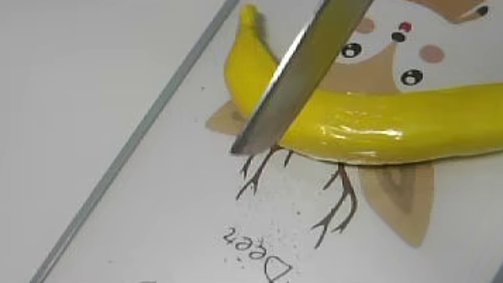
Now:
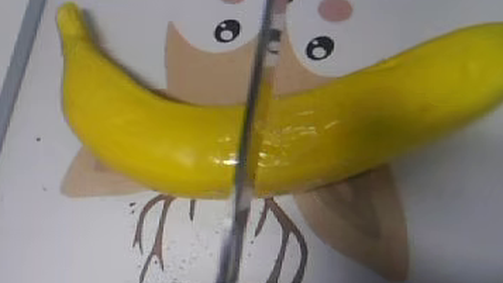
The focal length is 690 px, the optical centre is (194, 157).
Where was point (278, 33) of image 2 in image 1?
[385, 59]
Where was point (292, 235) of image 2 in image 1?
[349, 196]
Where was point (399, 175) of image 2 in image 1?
[438, 176]
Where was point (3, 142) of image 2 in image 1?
[179, 84]
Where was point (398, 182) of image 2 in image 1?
[435, 180]
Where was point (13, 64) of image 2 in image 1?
[203, 36]
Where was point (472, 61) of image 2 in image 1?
out of view
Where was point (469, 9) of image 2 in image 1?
out of view
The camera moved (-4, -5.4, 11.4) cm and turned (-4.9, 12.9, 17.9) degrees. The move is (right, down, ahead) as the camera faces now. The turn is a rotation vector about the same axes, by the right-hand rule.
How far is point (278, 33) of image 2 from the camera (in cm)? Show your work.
In image 1: (385, 59)
Lens distortion: small
Without the rotation = (385, 59) rotated by (4.9, -12.9, -17.9) degrees = (182, -27)
Shift in x = 182 - 278 = -96 px
Pixels from centre = 182 - 194 = -12 px
Depth = (focal length * move right - pixels from centre * move ahead) / shift = (690 * (-4) - (-12) * 11.4) / (-96) = (-2760 - (-136.8)) / (-96) = -2623.2 / (-96) = 27.3 cm
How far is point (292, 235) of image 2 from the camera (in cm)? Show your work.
In image 1: (349, 196)
Lens distortion: small
Without the rotation = (349, 196) rotated by (4.9, -12.9, -17.9) degrees = (189, 113)
Shift in y = 113 - 235 = -122 px
Pixels from centre = 113 - 157 = -44 px
Depth = (focal length * move down - pixels from centre * move ahead) / shift = (690 * (-5.4) - (-44) * 11.4) / (-122) = (-3726 - (-501.6)) / (-122) = -3224.4 / (-122) = 26.4 cm
